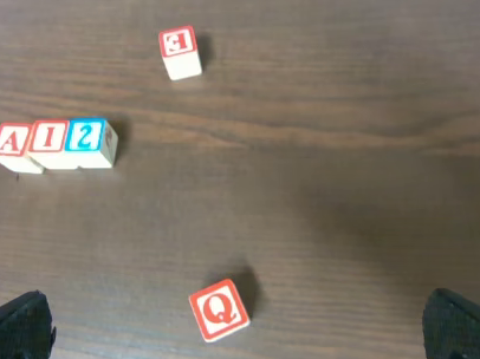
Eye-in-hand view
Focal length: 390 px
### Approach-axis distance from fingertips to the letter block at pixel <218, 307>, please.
11.5 centimetres.

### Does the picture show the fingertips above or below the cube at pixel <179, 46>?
Below.

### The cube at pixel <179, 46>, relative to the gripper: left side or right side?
Left.

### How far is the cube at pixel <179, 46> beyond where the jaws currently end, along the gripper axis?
27.0 centimetres.

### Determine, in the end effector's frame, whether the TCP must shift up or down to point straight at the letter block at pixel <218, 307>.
Down.

